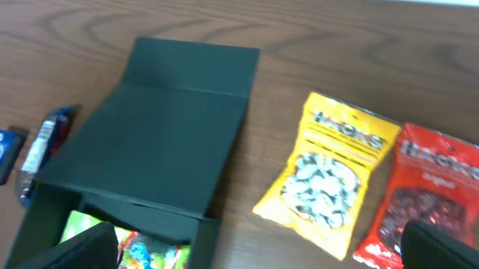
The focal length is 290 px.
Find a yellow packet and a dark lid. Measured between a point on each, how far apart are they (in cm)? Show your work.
Yellow packet: at (312, 201), depth: about 32.9 cm
Dark lid: at (144, 156), depth: about 33.7 cm
Difference across the image: about 19.9 cm
Depth difference = 33.7 - 32.9 = 0.8 cm
Total distance = sqrt(difference across the image^2 + depth difference^2) = sqrt(19.9^2 + 0.8^2) = 19.9 cm
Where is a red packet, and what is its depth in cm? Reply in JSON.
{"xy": [447, 179], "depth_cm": 31.3}
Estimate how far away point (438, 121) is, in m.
0.36
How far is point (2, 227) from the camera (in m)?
0.40
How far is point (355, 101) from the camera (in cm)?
38.3
